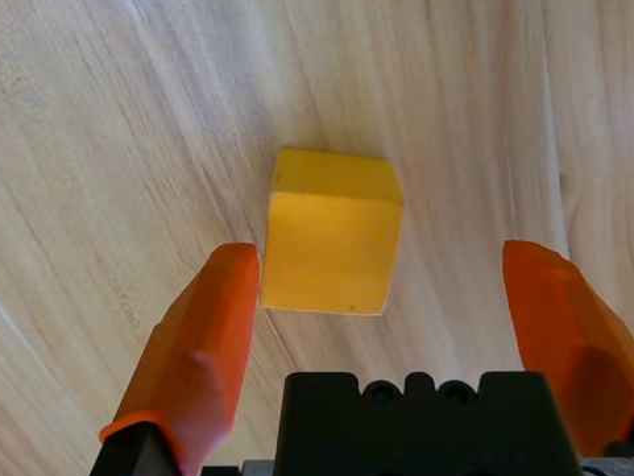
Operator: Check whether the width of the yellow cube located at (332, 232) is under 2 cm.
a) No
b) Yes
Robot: a
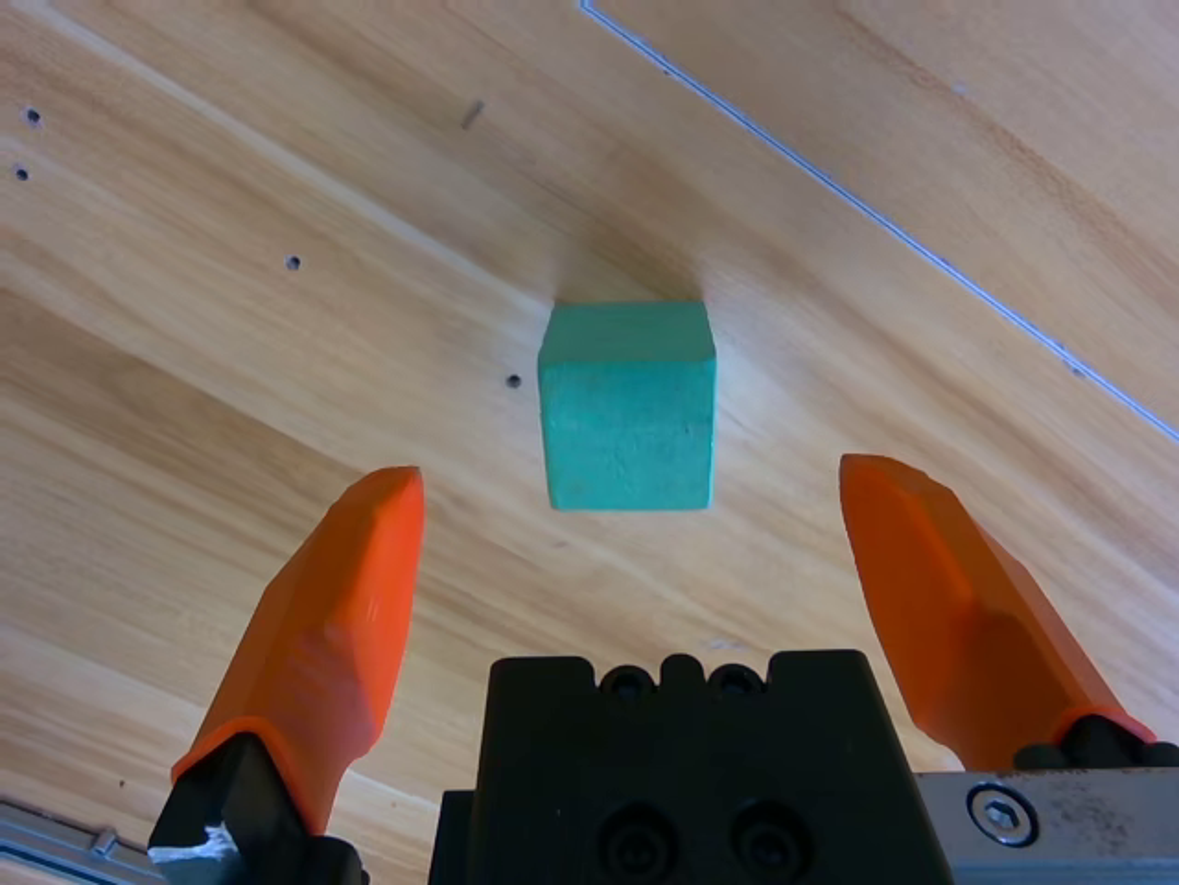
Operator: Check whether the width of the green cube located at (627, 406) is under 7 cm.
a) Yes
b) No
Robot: a
